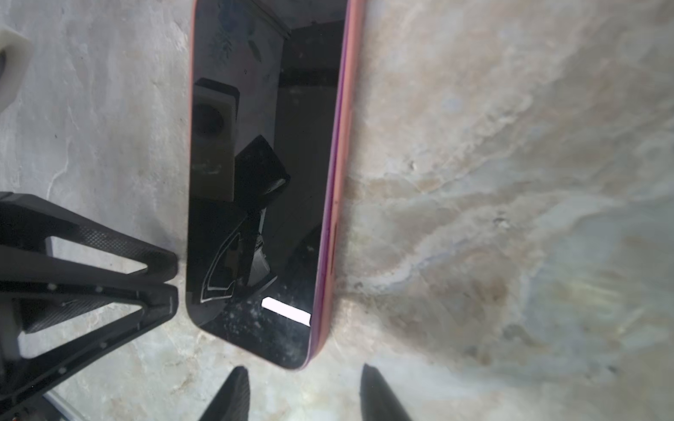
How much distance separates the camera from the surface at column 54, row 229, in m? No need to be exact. 0.13 metres from the camera.
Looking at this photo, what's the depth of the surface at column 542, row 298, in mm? The surface at column 542, row 298 sits about 101 millimetres away.
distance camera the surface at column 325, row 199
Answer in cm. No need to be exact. Roughly 11 centimetres from the viewpoint.
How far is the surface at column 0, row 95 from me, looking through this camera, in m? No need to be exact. I'd say 0.10 metres.
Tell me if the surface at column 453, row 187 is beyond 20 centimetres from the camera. nope
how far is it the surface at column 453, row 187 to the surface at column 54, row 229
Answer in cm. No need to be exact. Just about 18 centimetres.
